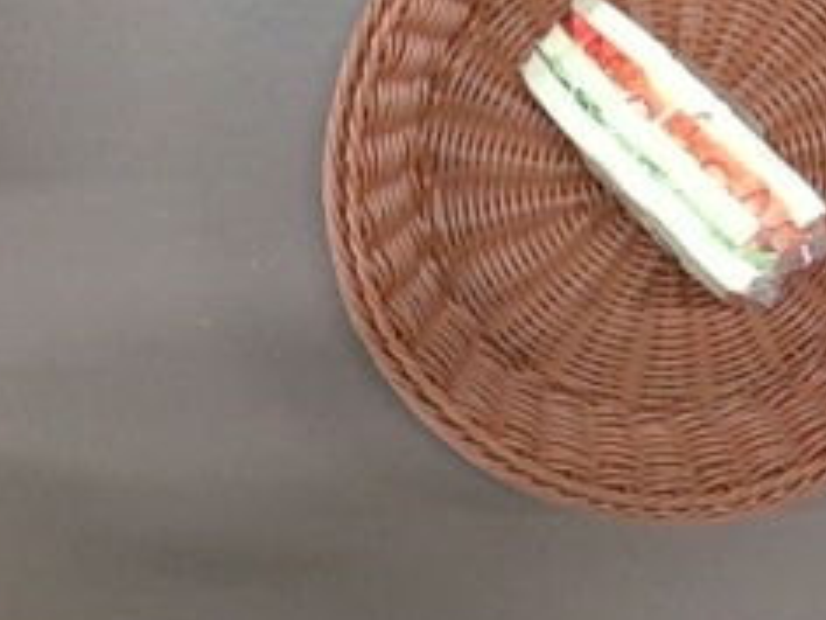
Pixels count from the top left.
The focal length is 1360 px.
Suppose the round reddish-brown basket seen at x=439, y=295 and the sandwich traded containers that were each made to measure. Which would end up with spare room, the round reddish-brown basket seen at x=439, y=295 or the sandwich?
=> the sandwich
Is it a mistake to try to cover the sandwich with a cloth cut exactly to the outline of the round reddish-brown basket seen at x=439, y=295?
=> no
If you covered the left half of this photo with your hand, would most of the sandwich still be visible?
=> yes
